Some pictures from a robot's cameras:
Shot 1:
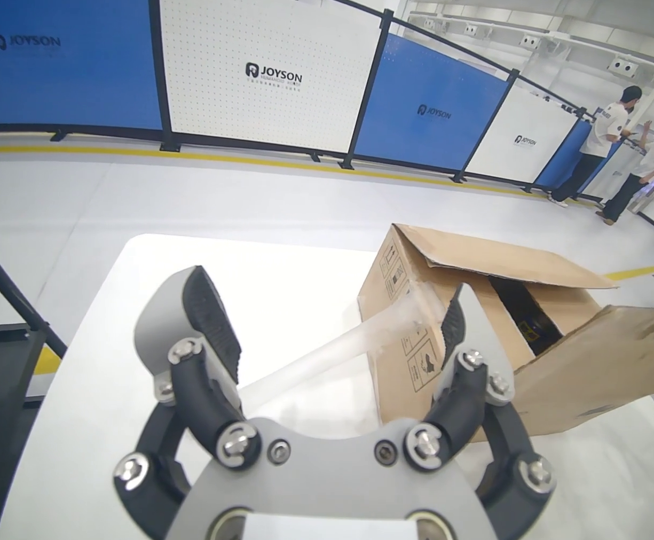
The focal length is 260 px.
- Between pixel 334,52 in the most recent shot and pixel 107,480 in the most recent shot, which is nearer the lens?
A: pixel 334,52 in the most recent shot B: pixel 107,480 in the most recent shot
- B: pixel 107,480 in the most recent shot
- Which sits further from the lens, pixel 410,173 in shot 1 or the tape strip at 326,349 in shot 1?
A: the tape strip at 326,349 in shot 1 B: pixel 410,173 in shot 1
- B: pixel 410,173 in shot 1
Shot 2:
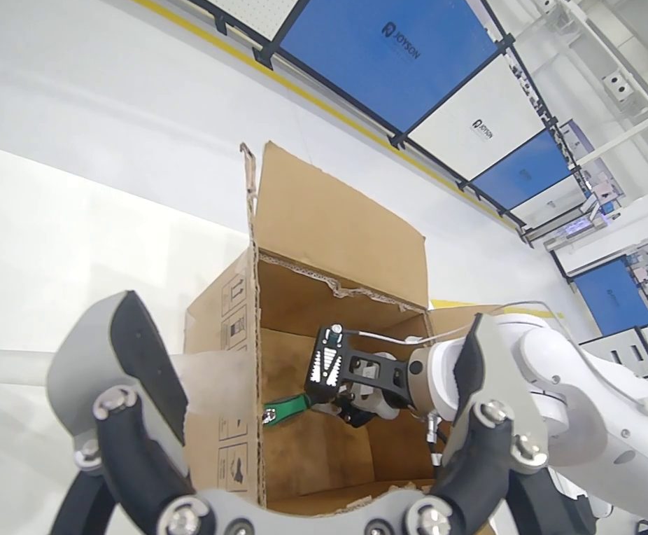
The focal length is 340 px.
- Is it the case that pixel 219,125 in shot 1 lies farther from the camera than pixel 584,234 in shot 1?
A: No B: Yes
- A: No
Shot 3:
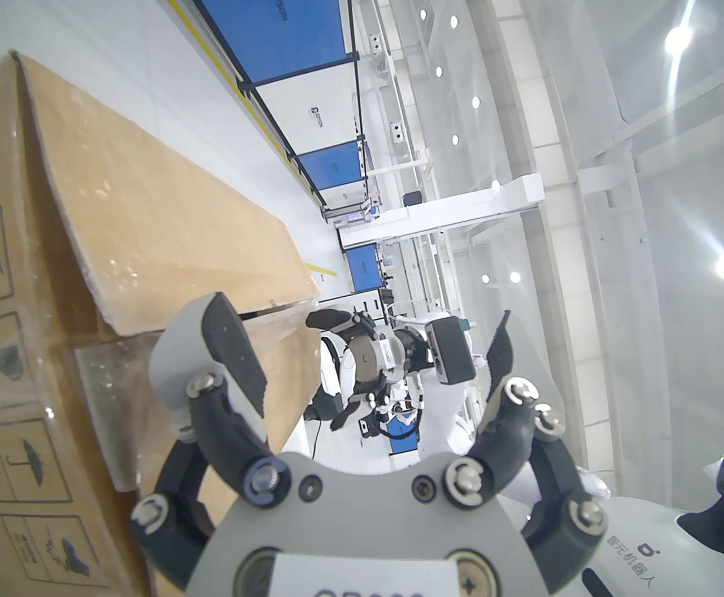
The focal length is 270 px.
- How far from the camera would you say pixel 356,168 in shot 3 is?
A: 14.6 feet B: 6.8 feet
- A: 14.6 feet
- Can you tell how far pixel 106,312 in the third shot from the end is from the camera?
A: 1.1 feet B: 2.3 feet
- A: 1.1 feet
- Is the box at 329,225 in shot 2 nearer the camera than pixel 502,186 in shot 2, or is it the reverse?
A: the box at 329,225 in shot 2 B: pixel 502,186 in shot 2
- A: the box at 329,225 in shot 2
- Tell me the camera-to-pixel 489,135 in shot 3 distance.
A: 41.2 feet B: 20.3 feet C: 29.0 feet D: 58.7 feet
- B: 20.3 feet
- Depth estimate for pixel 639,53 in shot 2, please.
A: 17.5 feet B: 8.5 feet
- A: 17.5 feet
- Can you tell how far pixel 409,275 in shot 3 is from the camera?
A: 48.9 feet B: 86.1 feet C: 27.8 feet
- C: 27.8 feet
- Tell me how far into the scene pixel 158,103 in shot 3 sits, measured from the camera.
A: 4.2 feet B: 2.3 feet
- A: 4.2 feet
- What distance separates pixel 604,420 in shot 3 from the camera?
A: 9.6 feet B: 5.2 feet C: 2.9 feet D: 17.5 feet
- D: 17.5 feet
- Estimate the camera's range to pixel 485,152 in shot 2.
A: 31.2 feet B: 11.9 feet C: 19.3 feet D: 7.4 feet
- B: 11.9 feet
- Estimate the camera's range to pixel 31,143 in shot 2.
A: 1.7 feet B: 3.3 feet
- B: 3.3 feet
